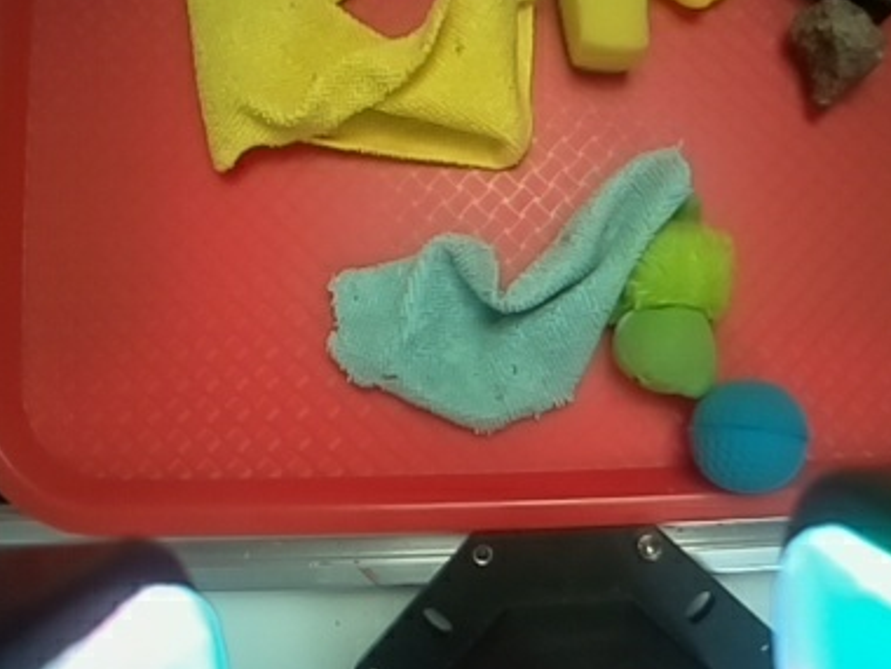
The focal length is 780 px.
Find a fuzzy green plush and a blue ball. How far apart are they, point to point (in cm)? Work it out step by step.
Fuzzy green plush: at (674, 320), depth ≈ 26.2 cm
Blue ball: at (751, 437), depth ≈ 26.0 cm
Offset across the image ≈ 4.7 cm
Depth offset = 26.2 − 26.0 = 0.2 cm
Distance = √(offset across the image² + depth offset²) = √(4.7² + 0.2²) = 4.7 cm
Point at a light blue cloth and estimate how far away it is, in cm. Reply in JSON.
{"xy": [488, 315], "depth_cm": 27.4}
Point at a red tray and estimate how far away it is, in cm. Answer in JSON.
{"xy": [97, 416], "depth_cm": 28.0}
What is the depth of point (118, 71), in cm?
29.2
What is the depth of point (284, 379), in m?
0.28
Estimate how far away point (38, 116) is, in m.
0.29
